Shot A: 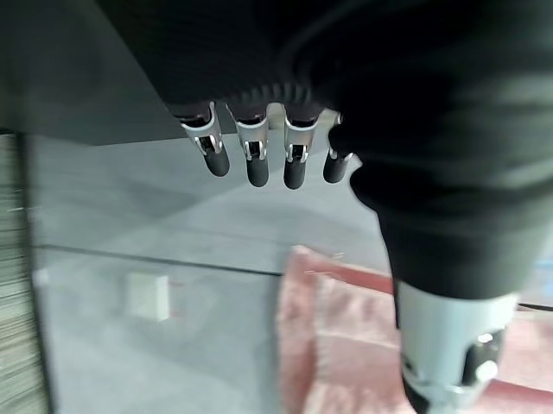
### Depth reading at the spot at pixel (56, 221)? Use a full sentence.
In this image, the depth of the spot at pixel (56, 221) is roughly 64.0 centimetres.

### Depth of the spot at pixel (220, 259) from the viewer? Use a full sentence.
Seen from the camera, the spot at pixel (220, 259) lies at a depth of 48.8 centimetres.

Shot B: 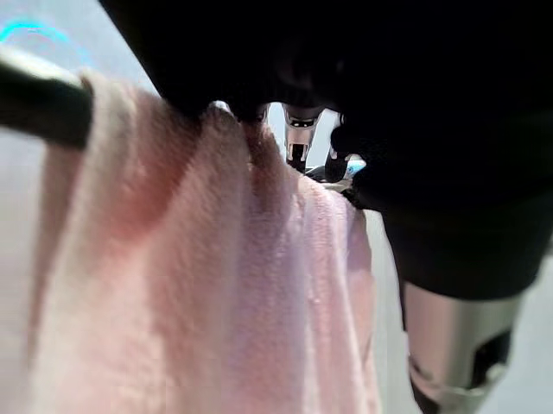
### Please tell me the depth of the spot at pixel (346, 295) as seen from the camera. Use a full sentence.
The depth at the spot at pixel (346, 295) is 19.1 centimetres.

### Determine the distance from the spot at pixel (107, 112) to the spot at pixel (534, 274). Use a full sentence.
In the real scene, the spot at pixel (107, 112) and the spot at pixel (534, 274) are separated by 13.9 centimetres, point to point.

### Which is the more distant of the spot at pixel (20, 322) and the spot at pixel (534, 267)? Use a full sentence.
Between the spot at pixel (534, 267) and the spot at pixel (20, 322), the one that lies farther from the camera is the spot at pixel (20, 322).

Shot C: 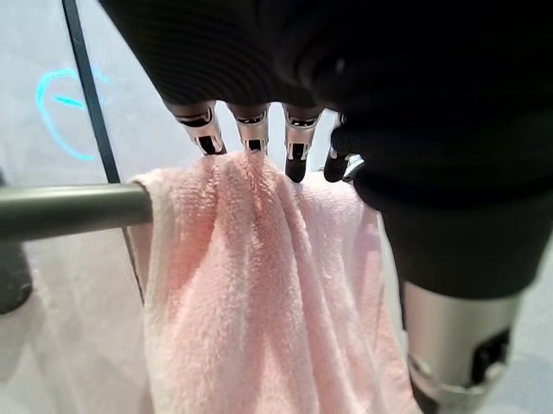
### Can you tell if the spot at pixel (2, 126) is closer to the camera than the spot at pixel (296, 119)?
no

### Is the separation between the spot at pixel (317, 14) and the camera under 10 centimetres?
yes

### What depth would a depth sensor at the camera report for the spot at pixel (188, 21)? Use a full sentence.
The spot at pixel (188, 21) appears at a camera distance of 6.9 centimetres.

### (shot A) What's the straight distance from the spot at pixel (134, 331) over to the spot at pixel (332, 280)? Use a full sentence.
The Euclidean distance from the spot at pixel (134, 331) to the spot at pixel (332, 280) measures 47.2 centimetres.

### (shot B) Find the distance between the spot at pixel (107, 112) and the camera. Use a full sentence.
The distance between the lens and the spot at pixel (107, 112) is 9.5 centimetres.

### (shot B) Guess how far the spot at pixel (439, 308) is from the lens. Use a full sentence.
Along the camera's viewing axis, the spot at pixel (439, 308) is 9.0 centimetres out.

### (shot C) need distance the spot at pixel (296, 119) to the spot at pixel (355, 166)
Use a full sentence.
As the crow flies, the spot at pixel (296, 119) to the spot at pixel (355, 166) is 8.4 centimetres.

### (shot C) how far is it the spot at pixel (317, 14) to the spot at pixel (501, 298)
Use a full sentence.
Measured in 3D, the distance from the spot at pixel (317, 14) to the spot at pixel (501, 298) is 8.9 centimetres.

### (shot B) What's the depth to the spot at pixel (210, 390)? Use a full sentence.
The depth of the spot at pixel (210, 390) is 12.3 centimetres.

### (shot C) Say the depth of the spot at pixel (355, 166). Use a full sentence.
The estimated depth of the spot at pixel (355, 166) from the camera is 19.5 centimetres.

